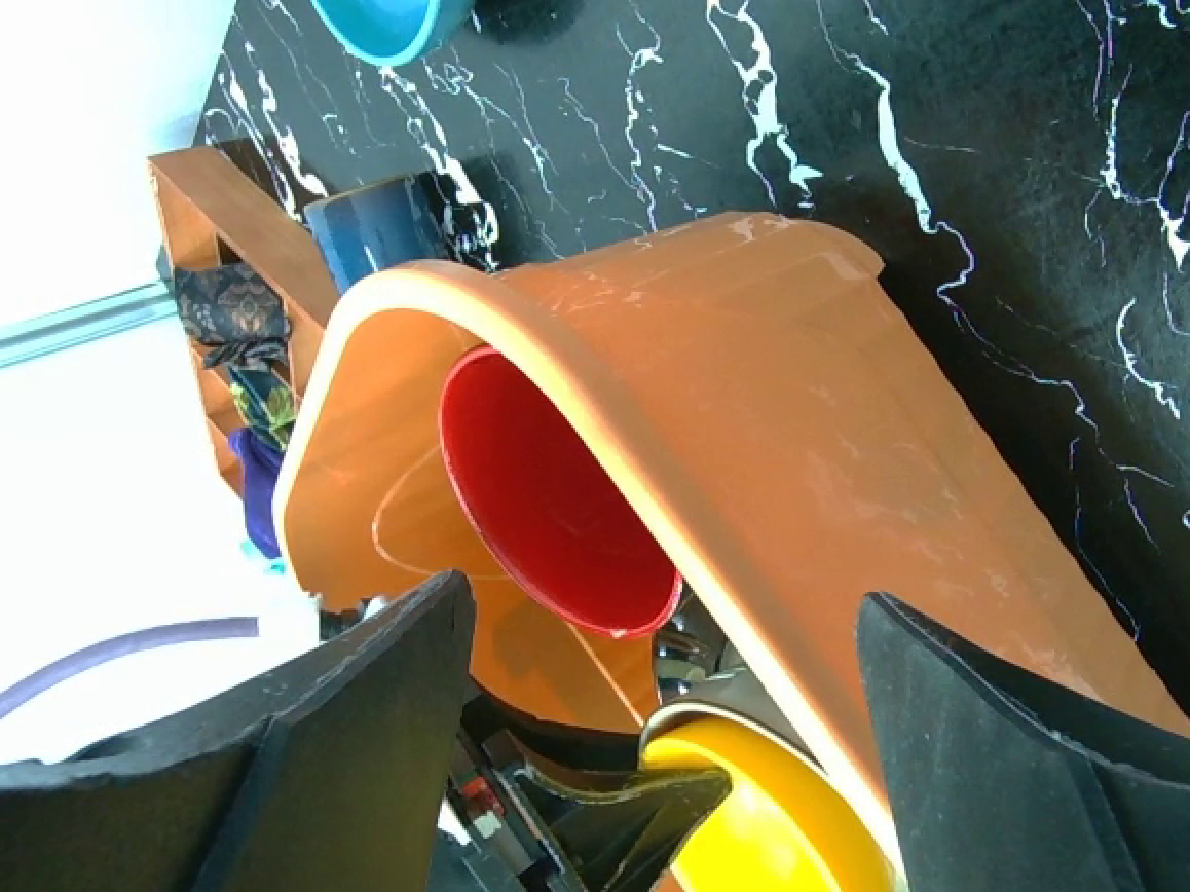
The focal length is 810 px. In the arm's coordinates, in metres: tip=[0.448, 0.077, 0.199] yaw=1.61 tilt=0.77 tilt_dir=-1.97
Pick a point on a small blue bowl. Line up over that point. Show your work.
Small blue bowl: at (385, 31)
Going straight down, the gripper lands at: (734, 549)
Gap right in the picture: about -0.298 m
Gap up in the picture: about 0.083 m
Picture right, in the arm's axes = (cos(yaw), sin(yaw)) = (cos(1.61), sin(1.61)) = (-0.039, 0.999)
Picture up, in the arm's axes = (-sin(yaw), cos(yaw)) = (-0.999, -0.039)
Move = gap right * picture right + gap up * picture up = -0.298 * (-0.039, 0.999) + 0.083 * (-0.999, -0.039) = (-0.071, -0.301) m
New position = tip + move = (0.448, 0.077) + (-0.071, -0.301) = (0.377, -0.224) m
Distance to move = sqrt((-0.071)^2 + (-0.301)^2) = 0.309 m
Lined up before the move (within 0.02 m)? 0.309 >= 0.02, so no
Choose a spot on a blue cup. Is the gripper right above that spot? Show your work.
Blue cup: at (373, 227)
Going straight down, the gripper lands at: (734, 549)
Gap right in the picture: about -0.320 m
Gap up in the picture: about -0.005 m (as if seen from straight overhead; perspective puts the point's pixel above the landing spot)
Picture right, in the arm's axes = (cos(yaw), sin(yaw)) = (cos(1.61), sin(1.61)) = (-0.039, 0.999)
Picture up, in the arm's axes = (-sin(yaw), cos(yaw)) = (-0.999, -0.039)
Move = gap right * picture right + gap up * picture up = -0.320 * (-0.039, 0.999) + (-0.005) * (-0.999, -0.039) = (0.017, -0.319) m
New position = tip + move = (0.448, 0.077) + (0.017, -0.319) = (0.465, -0.242) m
Distance to move = sqrt(0.017^2 + (-0.319)^2) = 0.319 m
Lined up (within 0.02 m)? 0.319 >= 0.02, so no
